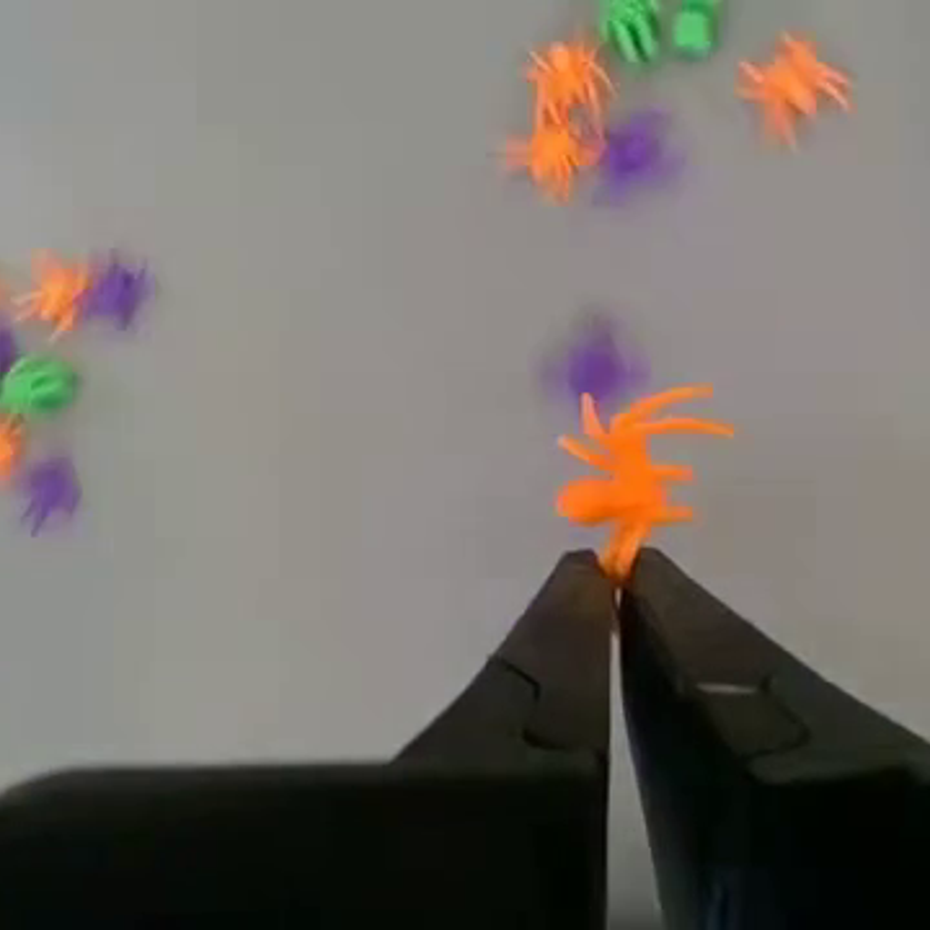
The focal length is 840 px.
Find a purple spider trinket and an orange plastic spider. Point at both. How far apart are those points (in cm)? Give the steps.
Purple spider trinket: at (639, 166), depth ~ 27.0 cm
Orange plastic spider: at (781, 86), depth ~ 26.1 cm
Offset in the image plane ~ 4.8 cm
Depth offset = 27.0 - 26.1 = 0.9 cm
Distance = sqrt(offset in the image plane**2 + depth offset**2) = sqrt(4.8**2 + 0.9**2) = 4.9 cm
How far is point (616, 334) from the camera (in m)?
0.269
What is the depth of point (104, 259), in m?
0.318
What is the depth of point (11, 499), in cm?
32.1
